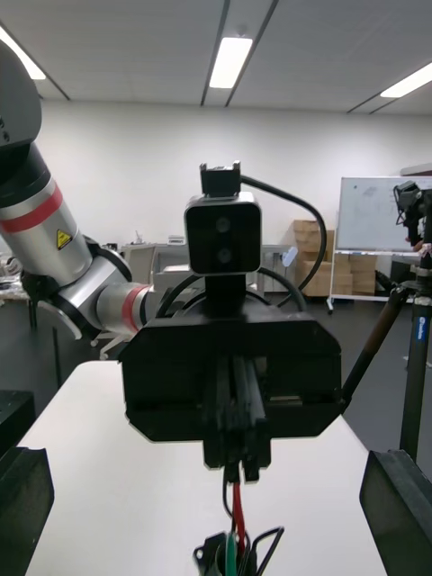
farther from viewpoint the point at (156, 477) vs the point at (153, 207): the point at (153, 207)
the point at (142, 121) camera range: 4.93 meters
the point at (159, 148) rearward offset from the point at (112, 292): 4.53 meters
